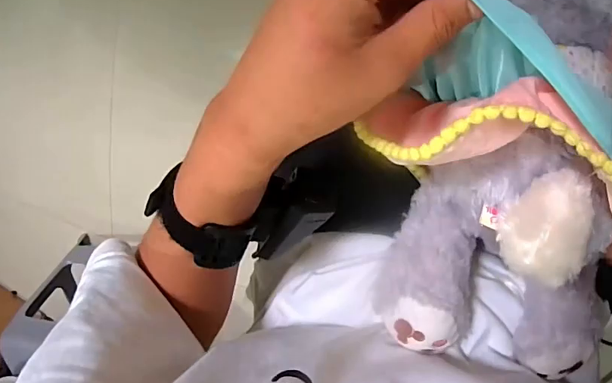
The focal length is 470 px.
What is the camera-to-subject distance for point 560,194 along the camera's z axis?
0.199m

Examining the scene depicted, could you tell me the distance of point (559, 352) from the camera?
10.25 inches

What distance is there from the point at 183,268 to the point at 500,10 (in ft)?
0.753

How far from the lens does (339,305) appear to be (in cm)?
33.2

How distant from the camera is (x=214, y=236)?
0.252 meters

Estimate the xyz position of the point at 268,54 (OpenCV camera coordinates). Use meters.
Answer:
(-0.016, -0.057, 0.188)

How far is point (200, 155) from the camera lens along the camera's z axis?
226mm

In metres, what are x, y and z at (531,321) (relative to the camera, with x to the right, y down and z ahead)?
(0.150, 0.087, 0.277)

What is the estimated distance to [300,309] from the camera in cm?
35.2

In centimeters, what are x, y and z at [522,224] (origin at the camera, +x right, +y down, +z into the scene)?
(10.3, 1.5, 20.4)

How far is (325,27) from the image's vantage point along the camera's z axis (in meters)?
0.168

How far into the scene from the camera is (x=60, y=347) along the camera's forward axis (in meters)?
0.211

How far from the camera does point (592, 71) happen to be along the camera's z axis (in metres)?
0.220
